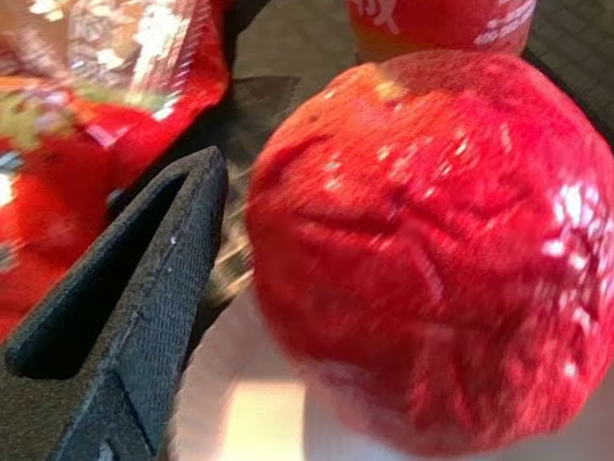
camera range to pixel (611, 61):
9.6 inches.
viewer distance to pixel (154, 47):
8.4 inches.
pixel (111, 21) range from camera:
8.4 inches.
distance from camera to pixel (73, 72):
8.3 inches.
distance camera to pixel (84, 46):
8.4 inches.
pixel (157, 35) depth (from camera):
8.5 inches.
